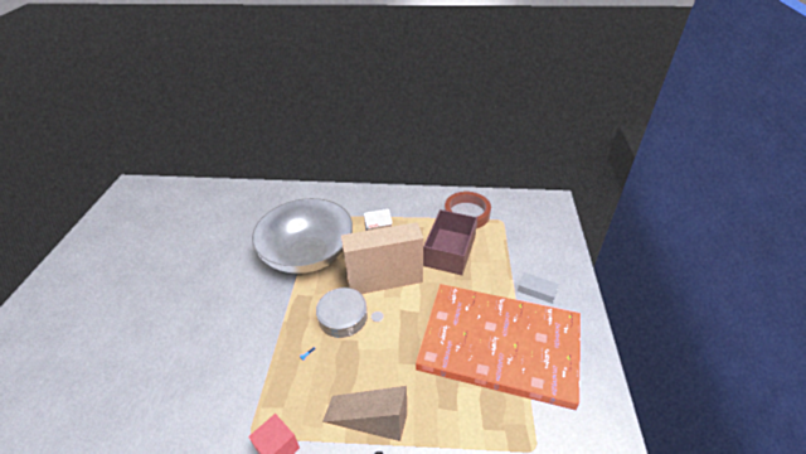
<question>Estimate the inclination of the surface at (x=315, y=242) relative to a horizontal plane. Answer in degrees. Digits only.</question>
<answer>1</answer>
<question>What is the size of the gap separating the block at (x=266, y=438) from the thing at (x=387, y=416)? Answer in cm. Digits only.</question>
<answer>4.4</answer>
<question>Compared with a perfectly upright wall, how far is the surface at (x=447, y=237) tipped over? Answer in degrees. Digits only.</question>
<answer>88</answer>
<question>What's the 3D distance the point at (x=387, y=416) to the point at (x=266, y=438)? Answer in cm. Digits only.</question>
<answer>16.2</answer>
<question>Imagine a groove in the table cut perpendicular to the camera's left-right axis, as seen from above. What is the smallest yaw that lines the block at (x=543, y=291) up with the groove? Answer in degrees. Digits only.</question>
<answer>62</answer>
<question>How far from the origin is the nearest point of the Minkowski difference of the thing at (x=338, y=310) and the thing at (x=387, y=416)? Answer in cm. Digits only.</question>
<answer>9.9</answer>
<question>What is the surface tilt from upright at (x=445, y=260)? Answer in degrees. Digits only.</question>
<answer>0</answer>
